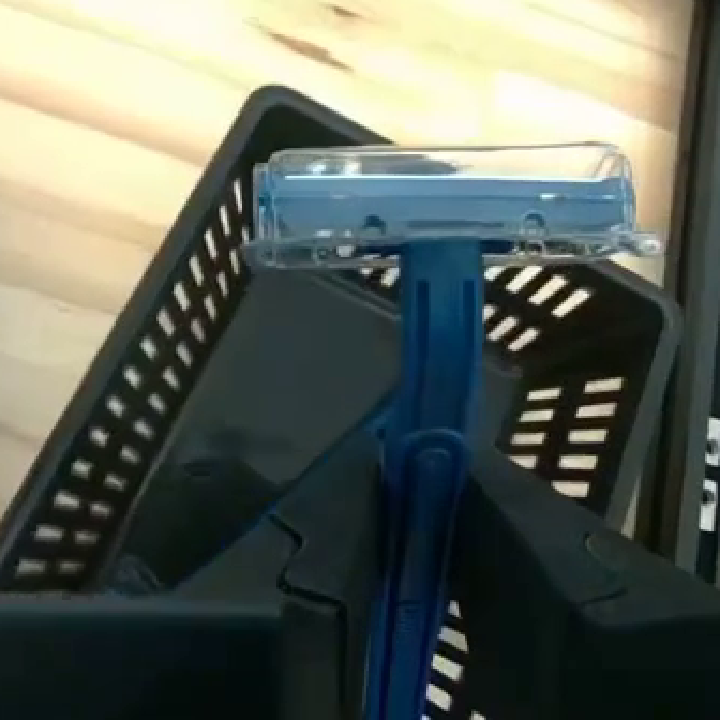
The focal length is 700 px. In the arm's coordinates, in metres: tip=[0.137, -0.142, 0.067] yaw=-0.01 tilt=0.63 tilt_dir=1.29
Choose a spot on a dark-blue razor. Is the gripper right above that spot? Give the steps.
Dark-blue razor: pixel (429, 271)
Going straight down, the gripper lands at: (334, 479)
Gap right in the image ≈ -0.010 m, ignoring height (the point only appears right of the landing spot because of the viewpoint)
Gap up in the image ≈ 0.017 m
Image right, in the arm's axes = (cos(yaw), sin(yaw)) = (cos(-0.01), sin(-0.01)) = (1.000, -0.010)
Image up, in the arm's axes = (-sin(yaw), cos(yaw)) = (0.010, 1.000)
Move = gap right × image right + gap up × image up = -0.010 × (1.000, -0.010) + 0.017 × (0.010, 1.000) = (-0.010, 0.017) m
Target = tip + move = (0.137, -0.142) + (-0.010, 0.017) = (0.127, -0.125) m
Length of the move = √((-0.010)² + 0.017²) = 0.01972 m
Lined up (within 0.02 m)? 0.01972 < 0.02, so yes
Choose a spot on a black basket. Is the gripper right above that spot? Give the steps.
Black basket: pixel (213, 453)
Going straight down, the gripper lands at: (334, 479)
Gap right in the image ≈ -0.033 m
Gap up in the image ≈ 0.007 m
Image right, in the arm's axes = (cos(yaw), sin(yaw)) = (cos(-0.01), sin(-0.01)) = (1.000, -0.010)
Image up, in the arm's axes = (-sin(yaw), cos(yaw)) = (0.010, 1.000)
Move = gap right × image right + gap up × image up = -0.033 × (1.000, -0.010) + 0.007 × (0.010, 1.000) = (-0.033, 0.007) m
Target = tip + move = (0.137, -0.142) + (-0.033, 0.007) = (0.104, -0.135) m
Length of the move = √((-0.033)² + 0.007²) = 0.034 m
Lined up (within 0.02 m)? 0.034 ≥ 0.02, so no
